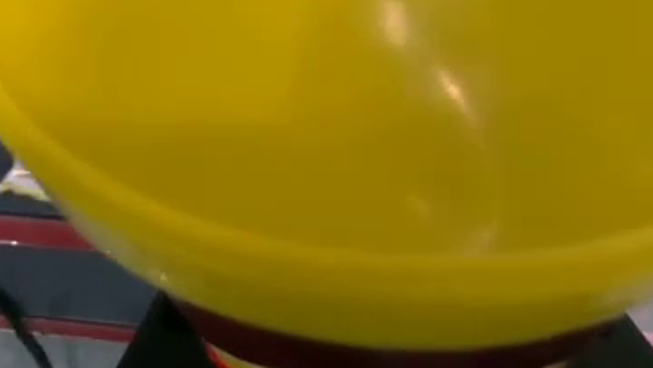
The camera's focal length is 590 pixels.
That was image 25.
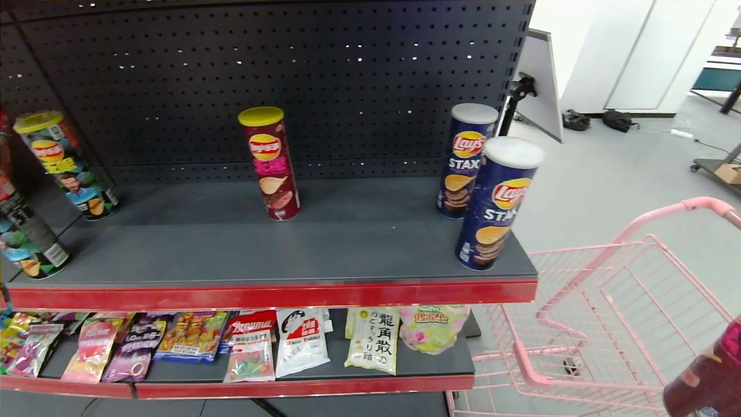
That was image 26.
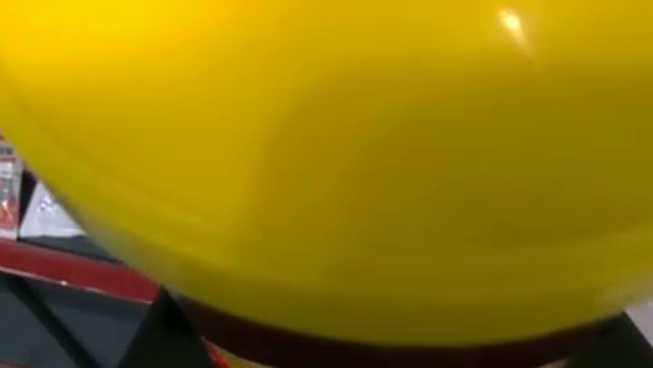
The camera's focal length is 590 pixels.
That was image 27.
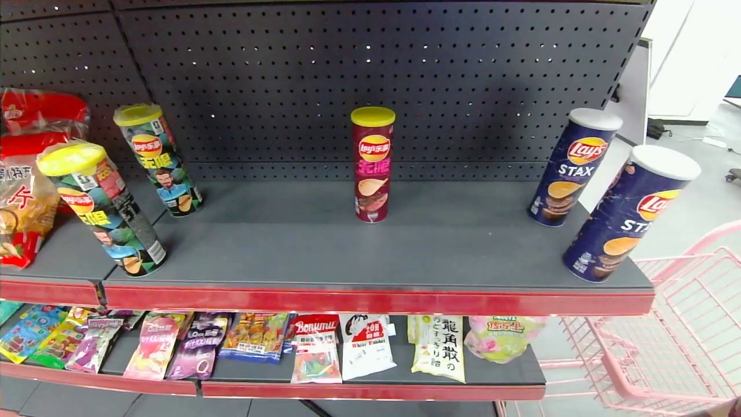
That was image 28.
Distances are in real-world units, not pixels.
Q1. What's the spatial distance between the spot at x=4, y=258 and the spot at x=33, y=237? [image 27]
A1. 50 mm.

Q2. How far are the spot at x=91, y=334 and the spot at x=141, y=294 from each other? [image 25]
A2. 118 mm.

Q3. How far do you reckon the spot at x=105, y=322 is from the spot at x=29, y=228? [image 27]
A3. 388 mm.

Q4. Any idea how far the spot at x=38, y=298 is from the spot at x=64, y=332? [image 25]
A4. 77 mm.

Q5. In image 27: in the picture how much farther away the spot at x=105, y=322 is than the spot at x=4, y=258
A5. 328 mm.

